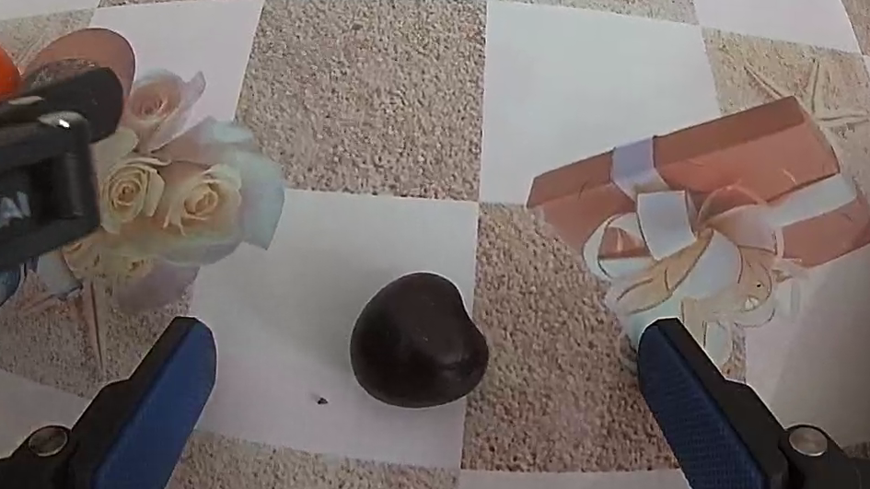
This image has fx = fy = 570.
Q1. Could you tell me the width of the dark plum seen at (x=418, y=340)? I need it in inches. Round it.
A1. around 1 inch

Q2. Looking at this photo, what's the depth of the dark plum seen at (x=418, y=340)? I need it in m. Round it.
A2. around 0.10 meters

